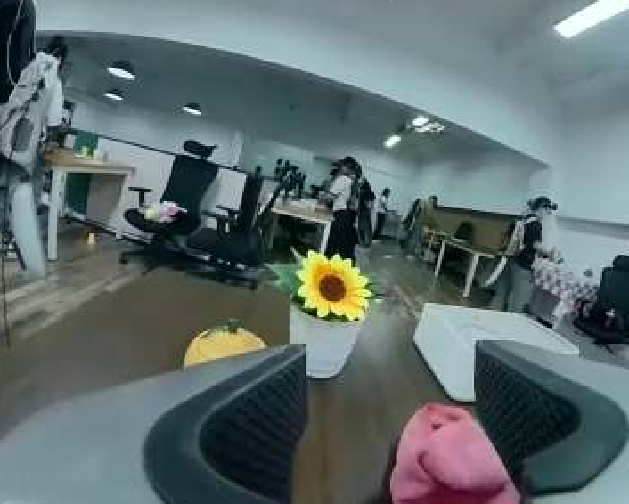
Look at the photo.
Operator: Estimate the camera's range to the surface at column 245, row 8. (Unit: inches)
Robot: Around 86.6 in
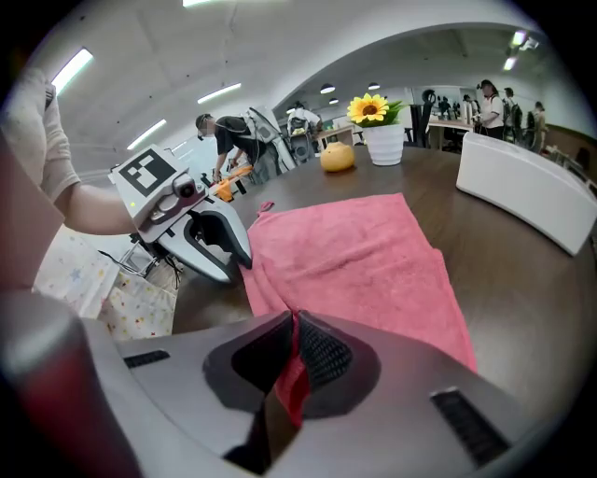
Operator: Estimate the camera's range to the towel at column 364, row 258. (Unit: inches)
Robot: Around 5.6 in
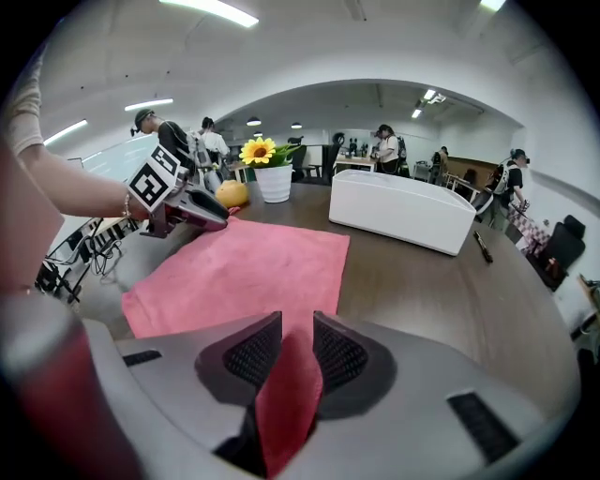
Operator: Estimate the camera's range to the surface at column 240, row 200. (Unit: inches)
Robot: Around 15.0 in
